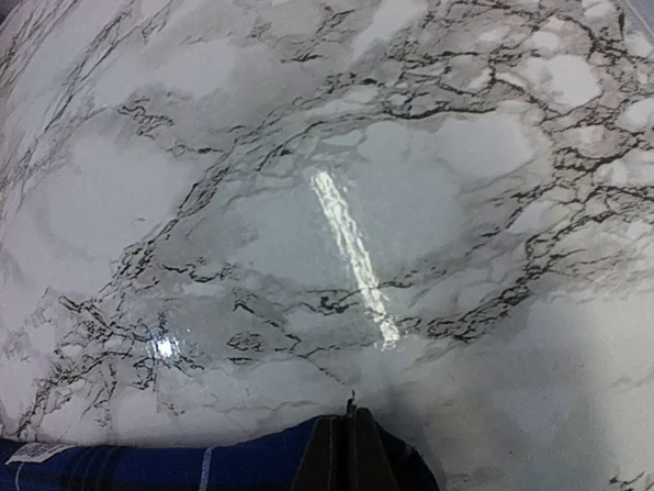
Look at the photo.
### Relative to where the hand is now, is the plaid cloth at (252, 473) left or right? Tell me briefly.
The plaid cloth? left.

